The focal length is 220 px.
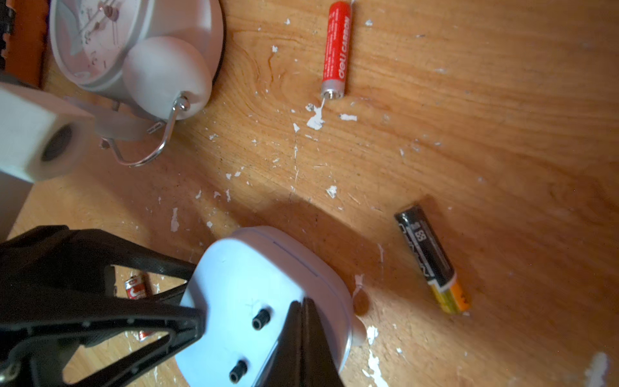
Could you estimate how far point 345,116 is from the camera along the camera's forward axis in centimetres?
13.3

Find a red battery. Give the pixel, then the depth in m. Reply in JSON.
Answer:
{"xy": [334, 50], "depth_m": 0.122}

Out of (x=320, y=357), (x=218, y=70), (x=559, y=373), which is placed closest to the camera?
(x=320, y=357)

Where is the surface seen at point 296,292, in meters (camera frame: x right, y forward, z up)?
(-0.003, 0.099, -0.044)

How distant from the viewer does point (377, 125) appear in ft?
0.413

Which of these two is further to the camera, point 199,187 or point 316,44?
point 199,187

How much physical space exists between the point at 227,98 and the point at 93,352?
27.0 cm

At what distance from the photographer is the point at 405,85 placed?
0.121 metres

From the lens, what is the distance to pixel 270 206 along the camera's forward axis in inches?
5.89

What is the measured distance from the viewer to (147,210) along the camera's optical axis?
0.634 ft

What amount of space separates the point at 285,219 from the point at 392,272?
0.071m

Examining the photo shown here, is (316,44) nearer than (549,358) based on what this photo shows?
No

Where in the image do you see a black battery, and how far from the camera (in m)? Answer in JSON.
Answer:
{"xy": [432, 258], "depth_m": 0.103}

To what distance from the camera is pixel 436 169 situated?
4.52 inches

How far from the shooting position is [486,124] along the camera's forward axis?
108 millimetres

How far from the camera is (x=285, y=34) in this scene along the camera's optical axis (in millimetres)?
148

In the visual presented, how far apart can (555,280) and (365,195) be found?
9.0 centimetres

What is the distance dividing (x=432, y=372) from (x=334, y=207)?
9.5cm

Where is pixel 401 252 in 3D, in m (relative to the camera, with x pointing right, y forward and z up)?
(0.055, 0.120, -0.033)
